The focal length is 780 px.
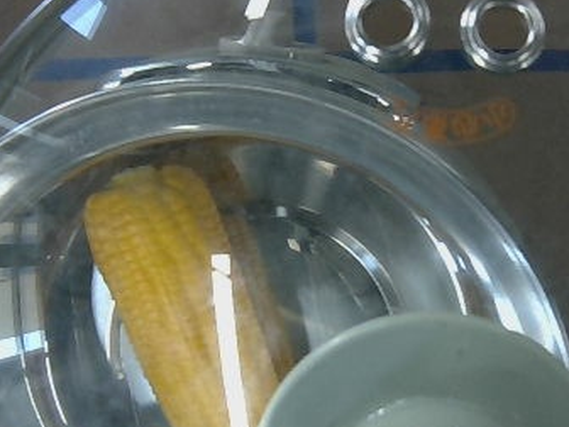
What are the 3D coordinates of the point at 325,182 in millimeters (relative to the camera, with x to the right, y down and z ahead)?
(13, -10, 252)

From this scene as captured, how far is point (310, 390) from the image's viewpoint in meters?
0.152

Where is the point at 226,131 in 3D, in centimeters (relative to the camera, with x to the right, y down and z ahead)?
(-1.7, -2.4, 23.6)

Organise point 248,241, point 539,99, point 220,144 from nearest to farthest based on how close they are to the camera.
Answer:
point 220,144, point 248,241, point 539,99

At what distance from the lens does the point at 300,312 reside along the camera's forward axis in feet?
0.889

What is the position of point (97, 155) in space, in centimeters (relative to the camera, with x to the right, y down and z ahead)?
(-5.3, -1.7, 23.3)

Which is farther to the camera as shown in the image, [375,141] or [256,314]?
[256,314]

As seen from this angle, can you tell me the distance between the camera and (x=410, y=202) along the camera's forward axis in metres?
0.242

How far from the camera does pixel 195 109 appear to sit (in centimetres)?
22.9

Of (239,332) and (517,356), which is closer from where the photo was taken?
(517,356)

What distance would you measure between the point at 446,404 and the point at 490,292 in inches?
3.82

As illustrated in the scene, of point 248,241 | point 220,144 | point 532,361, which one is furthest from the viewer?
point 248,241

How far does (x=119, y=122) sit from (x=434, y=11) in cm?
19.6

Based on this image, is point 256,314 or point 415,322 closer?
point 415,322

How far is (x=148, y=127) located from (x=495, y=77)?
0.209 metres

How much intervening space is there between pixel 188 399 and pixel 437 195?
11.2 cm

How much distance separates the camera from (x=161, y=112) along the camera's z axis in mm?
229

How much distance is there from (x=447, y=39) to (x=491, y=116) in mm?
45

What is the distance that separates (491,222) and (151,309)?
0.383 ft

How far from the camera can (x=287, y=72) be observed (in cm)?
23.4

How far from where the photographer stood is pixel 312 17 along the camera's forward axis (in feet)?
1.223

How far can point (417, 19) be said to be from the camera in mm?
365

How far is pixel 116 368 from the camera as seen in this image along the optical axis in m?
0.269
